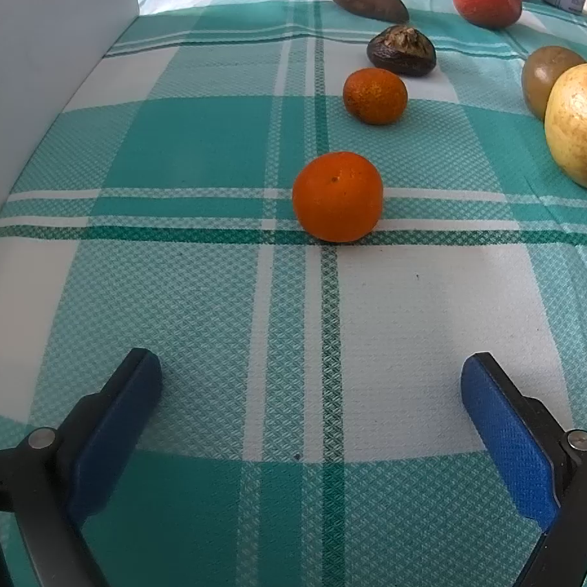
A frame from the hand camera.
Which is safer from a crop that removes the top part of the photo, the dark wrinkled fruit @ [401, 50] or the small orange mandarin @ [337, 193]?
the small orange mandarin

In a camera frame with z pointing forward, is the z-offset from the small orange mandarin @ [337, 193] to the dark wrinkled fruit @ [401, 50] positive or negative?
positive

